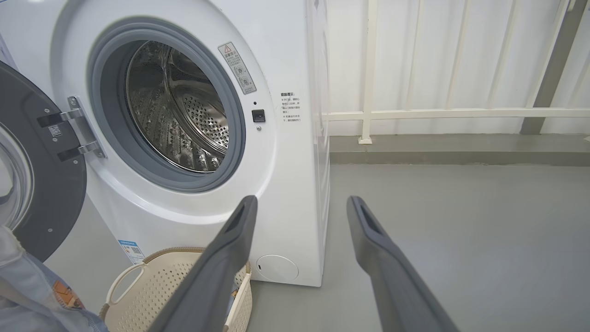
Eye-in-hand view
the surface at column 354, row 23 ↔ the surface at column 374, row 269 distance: 1120 millimetres.
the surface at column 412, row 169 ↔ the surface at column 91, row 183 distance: 1154 millimetres.
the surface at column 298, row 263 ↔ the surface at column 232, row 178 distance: 242 millimetres.
